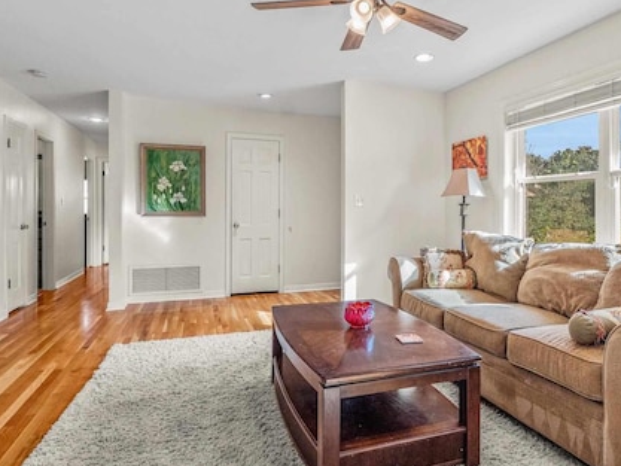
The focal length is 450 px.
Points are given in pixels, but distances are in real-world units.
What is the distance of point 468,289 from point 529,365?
1348 mm

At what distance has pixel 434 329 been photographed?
7.22 ft

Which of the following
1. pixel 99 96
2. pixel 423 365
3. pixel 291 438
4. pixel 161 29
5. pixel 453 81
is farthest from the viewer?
pixel 99 96

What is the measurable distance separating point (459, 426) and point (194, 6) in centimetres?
276

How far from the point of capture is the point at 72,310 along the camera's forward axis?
5.25m

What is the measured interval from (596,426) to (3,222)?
525cm

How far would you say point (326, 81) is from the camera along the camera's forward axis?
433 cm

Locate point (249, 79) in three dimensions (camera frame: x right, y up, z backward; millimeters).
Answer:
(-572, 1497, -4387)

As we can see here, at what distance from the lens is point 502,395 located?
2196mm

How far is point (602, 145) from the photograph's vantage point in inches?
111

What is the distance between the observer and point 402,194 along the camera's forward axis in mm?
4447

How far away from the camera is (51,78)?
178 inches

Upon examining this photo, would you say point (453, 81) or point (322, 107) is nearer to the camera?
point (453, 81)

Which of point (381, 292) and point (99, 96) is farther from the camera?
point (99, 96)

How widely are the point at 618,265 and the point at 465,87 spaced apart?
2.63 metres

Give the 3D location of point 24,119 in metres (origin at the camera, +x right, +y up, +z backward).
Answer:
(-3.05, 1.25, -5.29)

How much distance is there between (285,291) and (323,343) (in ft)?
13.0

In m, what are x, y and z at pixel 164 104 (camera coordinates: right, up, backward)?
(-1.68, 1.52, -5.49)

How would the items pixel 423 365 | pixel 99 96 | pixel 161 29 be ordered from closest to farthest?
1. pixel 423 365
2. pixel 161 29
3. pixel 99 96

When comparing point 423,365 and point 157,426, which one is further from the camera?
point 157,426

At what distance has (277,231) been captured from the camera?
597 cm

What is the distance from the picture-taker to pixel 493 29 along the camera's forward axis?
2.88 metres

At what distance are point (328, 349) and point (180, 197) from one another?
4.06 m
